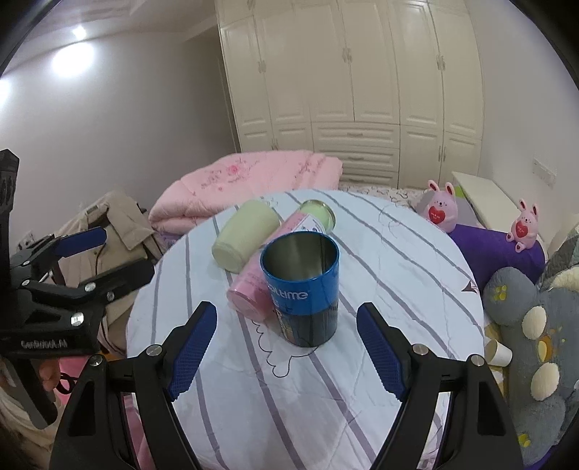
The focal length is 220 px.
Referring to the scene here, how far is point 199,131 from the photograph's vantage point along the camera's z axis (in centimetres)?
277.3

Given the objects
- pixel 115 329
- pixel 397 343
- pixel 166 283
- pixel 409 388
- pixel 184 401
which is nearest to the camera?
pixel 409 388

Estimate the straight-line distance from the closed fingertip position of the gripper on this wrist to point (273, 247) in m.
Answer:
0.085

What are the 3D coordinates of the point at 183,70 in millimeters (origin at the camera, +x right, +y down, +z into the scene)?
(-1398, -2434, 2089)

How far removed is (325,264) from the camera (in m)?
0.208

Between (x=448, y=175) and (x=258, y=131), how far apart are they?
188.1 cm

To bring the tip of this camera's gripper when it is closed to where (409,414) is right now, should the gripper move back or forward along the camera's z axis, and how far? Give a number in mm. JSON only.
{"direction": "back", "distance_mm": 86}

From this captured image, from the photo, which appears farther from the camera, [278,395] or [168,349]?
[278,395]

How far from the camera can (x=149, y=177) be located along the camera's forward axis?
2183 mm

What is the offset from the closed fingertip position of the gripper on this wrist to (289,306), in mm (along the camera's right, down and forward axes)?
(2, 12, 51)

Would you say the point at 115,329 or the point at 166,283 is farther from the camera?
the point at 115,329

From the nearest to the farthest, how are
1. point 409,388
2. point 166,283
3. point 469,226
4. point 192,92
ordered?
point 409,388 < point 166,283 < point 469,226 < point 192,92

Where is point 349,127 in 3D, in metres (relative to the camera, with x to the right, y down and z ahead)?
(0.557, -1.055, 1.691)

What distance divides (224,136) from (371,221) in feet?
12.014

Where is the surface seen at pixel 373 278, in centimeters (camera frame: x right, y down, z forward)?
(12.1, 4.3, 28.9)

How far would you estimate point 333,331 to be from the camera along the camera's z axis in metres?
0.227

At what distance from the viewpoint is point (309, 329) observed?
0.201 metres

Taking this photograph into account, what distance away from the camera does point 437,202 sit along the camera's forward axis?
529mm

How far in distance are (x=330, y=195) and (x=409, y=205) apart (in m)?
1.007

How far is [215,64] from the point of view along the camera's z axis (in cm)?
258.3

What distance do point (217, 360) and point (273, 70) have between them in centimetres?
221.3

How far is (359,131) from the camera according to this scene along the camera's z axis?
1677mm

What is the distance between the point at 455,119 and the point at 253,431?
2173mm

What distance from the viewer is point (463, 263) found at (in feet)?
0.909

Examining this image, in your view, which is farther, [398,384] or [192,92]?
[192,92]

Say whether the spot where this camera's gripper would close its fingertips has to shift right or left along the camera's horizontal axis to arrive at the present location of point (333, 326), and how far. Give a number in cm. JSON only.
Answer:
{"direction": "right", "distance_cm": 4.9}

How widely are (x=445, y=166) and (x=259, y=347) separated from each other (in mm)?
2083
